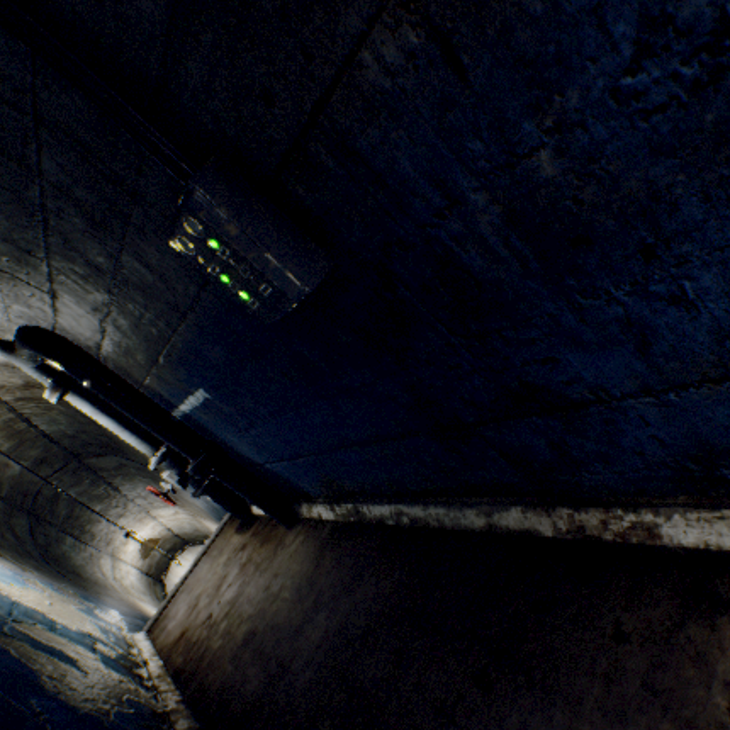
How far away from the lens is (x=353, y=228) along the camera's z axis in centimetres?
145

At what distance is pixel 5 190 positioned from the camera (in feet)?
7.89

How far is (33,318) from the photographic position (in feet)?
13.0

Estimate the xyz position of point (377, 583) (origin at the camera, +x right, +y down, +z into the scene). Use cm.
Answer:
(7, 119, 282)

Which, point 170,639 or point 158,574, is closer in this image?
point 170,639

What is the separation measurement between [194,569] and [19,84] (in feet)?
17.4

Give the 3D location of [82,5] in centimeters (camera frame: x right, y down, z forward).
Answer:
(-63, -80, 139)

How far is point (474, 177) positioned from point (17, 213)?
7.33 feet

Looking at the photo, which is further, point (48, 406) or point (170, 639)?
point (48, 406)

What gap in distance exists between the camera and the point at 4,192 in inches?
95.5

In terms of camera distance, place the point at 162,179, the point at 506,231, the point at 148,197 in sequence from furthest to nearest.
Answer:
the point at 148,197 > the point at 162,179 > the point at 506,231

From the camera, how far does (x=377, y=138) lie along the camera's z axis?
1.20 metres

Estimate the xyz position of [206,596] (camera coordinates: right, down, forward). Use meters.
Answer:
(-1.48, 2.19, 4.96)

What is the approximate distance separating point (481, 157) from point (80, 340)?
357 centimetres

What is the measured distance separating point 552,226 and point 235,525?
553 centimetres

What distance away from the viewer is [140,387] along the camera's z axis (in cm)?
413

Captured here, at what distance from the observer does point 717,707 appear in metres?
1.20

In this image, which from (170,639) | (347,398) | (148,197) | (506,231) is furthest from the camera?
(170,639)

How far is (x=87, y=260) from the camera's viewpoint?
2.65 metres

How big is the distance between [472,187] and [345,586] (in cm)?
256

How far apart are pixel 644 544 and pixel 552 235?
3.74ft

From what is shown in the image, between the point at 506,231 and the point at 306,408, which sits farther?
the point at 306,408

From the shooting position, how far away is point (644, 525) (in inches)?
65.3
